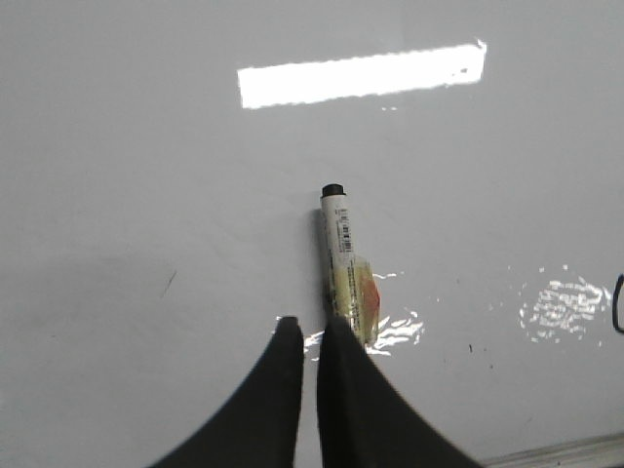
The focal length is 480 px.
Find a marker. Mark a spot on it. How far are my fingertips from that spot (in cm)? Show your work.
Where the fingertips would meet: pixel (311, 351), depth ≈ 11.6 cm
Marker: pixel (354, 294), depth ≈ 27.2 cm
Forward = object depth − fingertip depth = 27.2 − 11.6 = 15.6 cm
Right of the fingertips ≈ 2.4 cm
Down from the fingertips ≈ 1.2 cm
Total distance = √(forward² + right² + down²) = √(15.6² + 2.4² + 1.2²) = 15.8 cm
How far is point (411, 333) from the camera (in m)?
0.295
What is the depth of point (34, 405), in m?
0.256
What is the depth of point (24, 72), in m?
0.288
